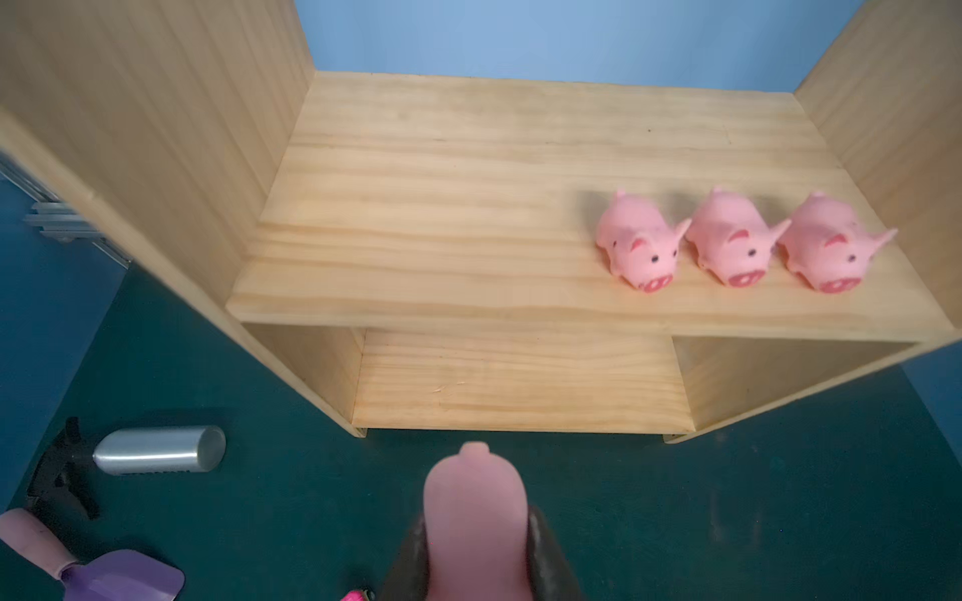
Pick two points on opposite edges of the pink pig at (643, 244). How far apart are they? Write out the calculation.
Real span ~ 4.2 cm
Opposite edges: (599, 223), (676, 260)
Apparent span = sqrt((676 - 599)**2 + (260 - 223)**2) = 85 px
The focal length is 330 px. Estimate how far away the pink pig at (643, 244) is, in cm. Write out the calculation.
Depth = focal length * real span / apparent span = 330 * 4.2 / 85 = 16.3 cm
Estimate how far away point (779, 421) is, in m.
0.444
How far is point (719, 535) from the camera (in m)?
0.383
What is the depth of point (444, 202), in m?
0.202
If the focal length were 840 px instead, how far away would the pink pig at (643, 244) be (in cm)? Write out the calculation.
Depth = focal length * real span / apparent span = 840 * 4.2 / 85 = 41.5 cm
